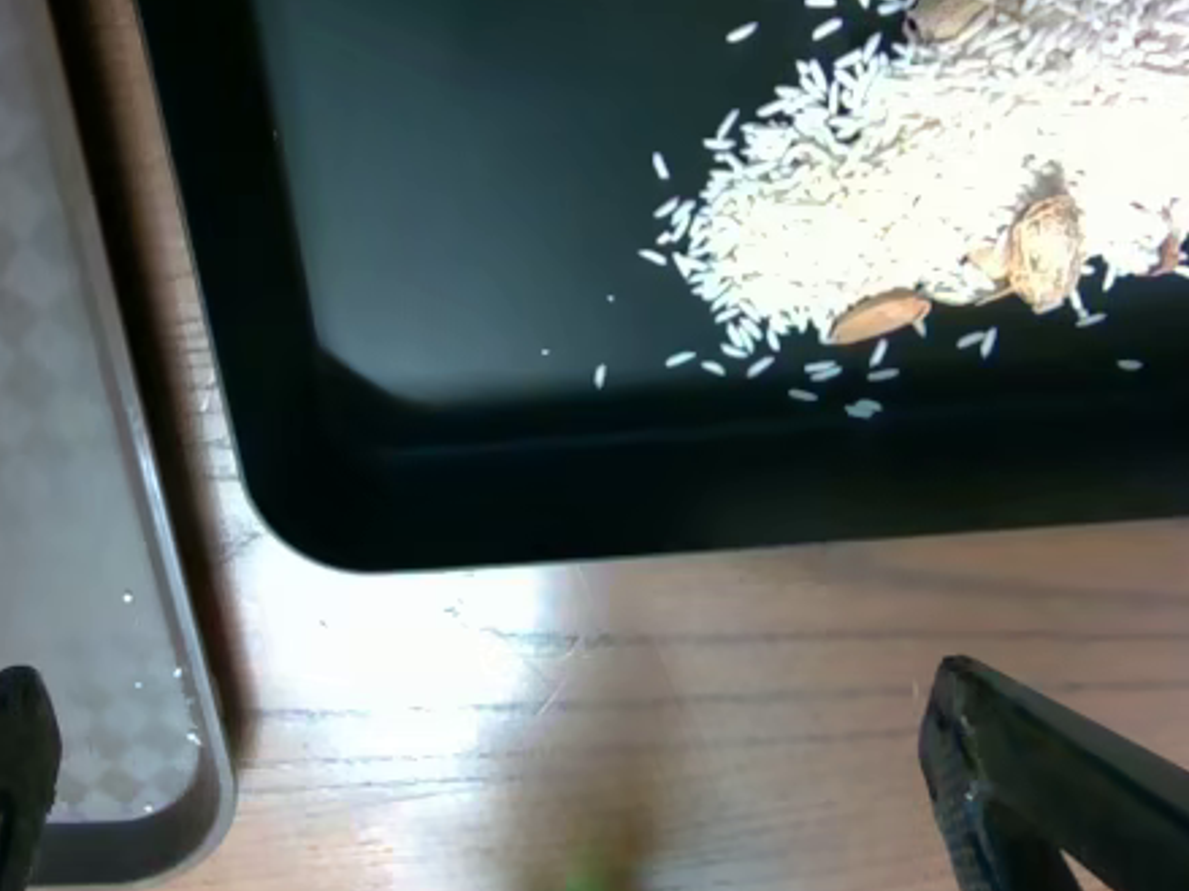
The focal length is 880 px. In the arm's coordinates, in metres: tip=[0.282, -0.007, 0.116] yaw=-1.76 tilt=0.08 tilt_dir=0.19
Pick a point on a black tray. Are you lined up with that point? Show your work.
Black tray: pixel (429, 85)
Going straight down, the gripper lands at: (489, 379)
Error right in the image ≈ -0.013 m
Error up in the image ≈ 0.067 m
Image right, in the arm's axes = (cos(yaw), sin(yaw)) = (cos(-1.76), sin(-1.76)) = (-0.188, -0.982)
Image up, in the arm's axes = (-sin(yaw), cos(yaw)) = (0.982, -0.188)
Move = error right × image right + error up × image up = -0.013 × (-0.188, -0.982) + 0.067 × (0.982, -0.188) = (0.068, 0.000) m
Target = tip + move = (0.282, -0.007) + (0.068, 0.000) = (0.350, -0.007) m
Distance to move = √(0.068² + 0.000²) = 0.068 m
Lined up (within 0.02 m)? 0.068 ≥ 0.02, so no
